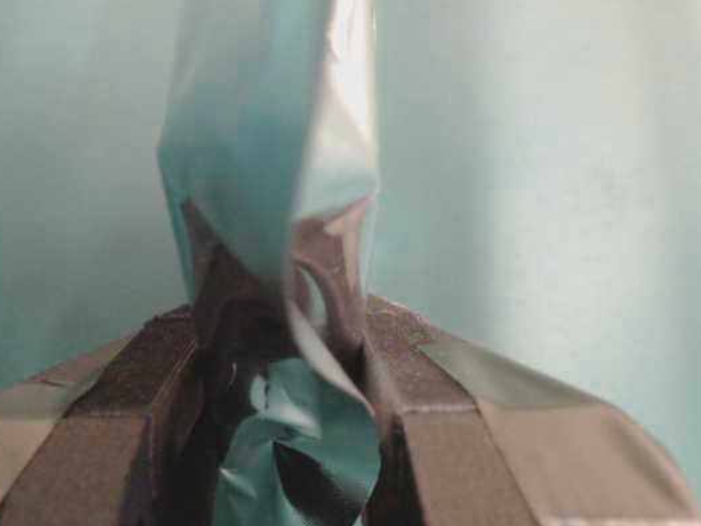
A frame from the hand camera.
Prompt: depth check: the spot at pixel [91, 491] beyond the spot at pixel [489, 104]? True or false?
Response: false

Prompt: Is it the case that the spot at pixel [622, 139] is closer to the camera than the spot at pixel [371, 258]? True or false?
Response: false

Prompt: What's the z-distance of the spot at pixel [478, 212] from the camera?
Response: 18.0 cm

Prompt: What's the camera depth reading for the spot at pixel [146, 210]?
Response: 16.6 cm

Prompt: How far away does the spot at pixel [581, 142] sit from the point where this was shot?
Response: 19.5 cm

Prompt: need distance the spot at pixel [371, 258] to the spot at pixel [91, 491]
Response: 10.2 cm

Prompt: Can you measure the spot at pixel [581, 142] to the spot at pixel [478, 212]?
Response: 3.4 cm

